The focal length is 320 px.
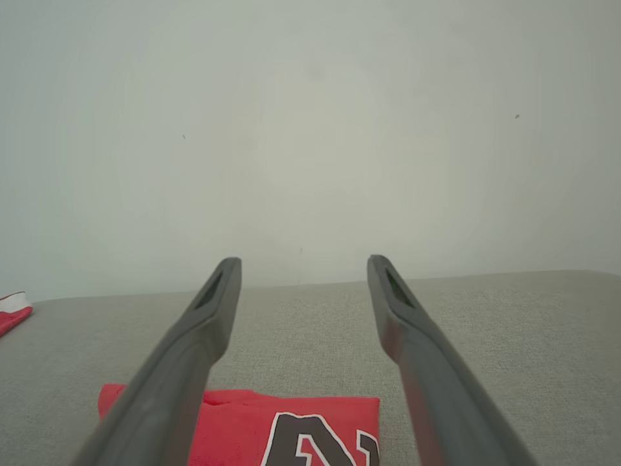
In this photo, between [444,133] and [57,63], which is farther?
[57,63]

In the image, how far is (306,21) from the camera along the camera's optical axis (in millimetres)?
504

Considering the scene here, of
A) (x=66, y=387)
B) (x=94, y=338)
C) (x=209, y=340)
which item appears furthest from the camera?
(x=94, y=338)

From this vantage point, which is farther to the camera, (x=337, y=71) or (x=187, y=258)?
(x=187, y=258)

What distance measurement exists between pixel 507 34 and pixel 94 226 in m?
0.835

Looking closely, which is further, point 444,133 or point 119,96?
point 119,96

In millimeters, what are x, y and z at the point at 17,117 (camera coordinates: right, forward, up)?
(-594, 645, 235)

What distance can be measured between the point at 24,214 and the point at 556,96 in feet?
3.487

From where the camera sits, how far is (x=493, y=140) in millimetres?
504

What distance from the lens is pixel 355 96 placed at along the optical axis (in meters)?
0.522

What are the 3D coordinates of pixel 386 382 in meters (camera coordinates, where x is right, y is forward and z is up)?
(0.066, 0.265, -0.130)

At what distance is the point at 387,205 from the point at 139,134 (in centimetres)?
48.0

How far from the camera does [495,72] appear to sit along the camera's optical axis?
0.477 meters

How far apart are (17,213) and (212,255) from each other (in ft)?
1.592

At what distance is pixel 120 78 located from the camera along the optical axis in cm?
58.5

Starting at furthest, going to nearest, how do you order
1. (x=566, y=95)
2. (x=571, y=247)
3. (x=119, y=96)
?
(x=119, y=96)
(x=571, y=247)
(x=566, y=95)

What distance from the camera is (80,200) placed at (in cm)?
68.0

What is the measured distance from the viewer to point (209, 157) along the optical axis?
1.964ft

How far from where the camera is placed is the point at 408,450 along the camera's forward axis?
8.11 inches

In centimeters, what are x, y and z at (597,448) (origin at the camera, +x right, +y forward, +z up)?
(19.2, 18.8, -14.3)

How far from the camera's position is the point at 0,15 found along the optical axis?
58.5 centimetres

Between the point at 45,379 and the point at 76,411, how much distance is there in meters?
0.088

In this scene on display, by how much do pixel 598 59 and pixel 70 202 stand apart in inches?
38.49
